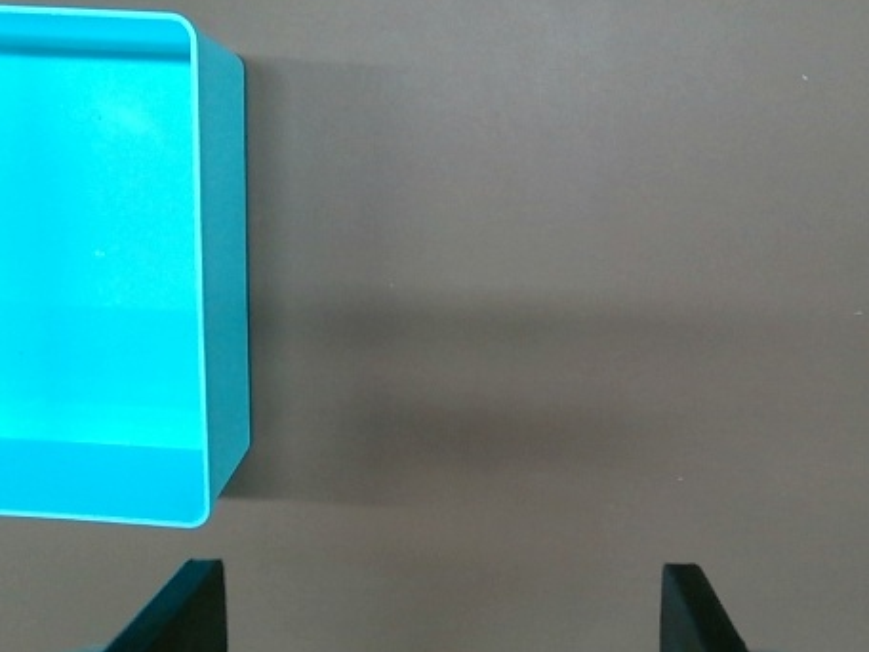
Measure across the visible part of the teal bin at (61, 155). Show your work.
Real span ≈ 32.3 cm
Edge pixels: (63, 10), (63, 517)
Apparent span = 517 − 10 = 507 px
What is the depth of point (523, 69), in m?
0.521
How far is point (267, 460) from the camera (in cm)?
58.2
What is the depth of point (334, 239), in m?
0.547
